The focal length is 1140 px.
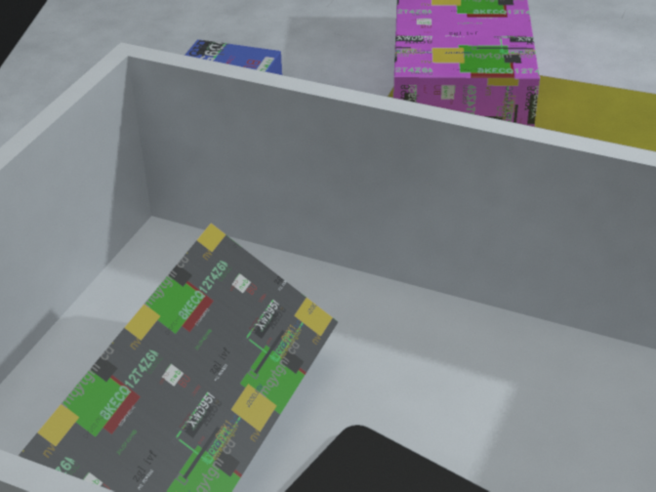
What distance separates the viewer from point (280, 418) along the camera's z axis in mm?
595

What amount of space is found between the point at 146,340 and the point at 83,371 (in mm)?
96

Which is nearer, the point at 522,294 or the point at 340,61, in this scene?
the point at 522,294

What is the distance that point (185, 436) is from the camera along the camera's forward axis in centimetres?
52.6

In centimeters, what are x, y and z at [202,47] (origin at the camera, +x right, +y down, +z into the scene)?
(-9.4, -14.9, 85.5)

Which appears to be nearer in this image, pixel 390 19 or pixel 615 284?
pixel 615 284

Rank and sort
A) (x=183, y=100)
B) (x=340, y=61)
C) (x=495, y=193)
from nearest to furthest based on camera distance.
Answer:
(x=495, y=193)
(x=183, y=100)
(x=340, y=61)

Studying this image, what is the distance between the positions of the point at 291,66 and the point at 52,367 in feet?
1.149

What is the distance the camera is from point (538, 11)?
0.943 metres

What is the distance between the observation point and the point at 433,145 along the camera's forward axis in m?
0.609

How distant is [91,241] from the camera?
2.202ft

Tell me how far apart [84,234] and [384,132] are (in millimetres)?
186

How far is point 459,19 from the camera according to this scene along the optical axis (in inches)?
31.40

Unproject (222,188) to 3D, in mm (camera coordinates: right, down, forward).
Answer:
(-64, -35, 692)

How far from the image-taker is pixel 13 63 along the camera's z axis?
897 mm

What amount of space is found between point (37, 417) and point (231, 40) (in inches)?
16.35

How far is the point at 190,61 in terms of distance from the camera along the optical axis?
0.653 metres
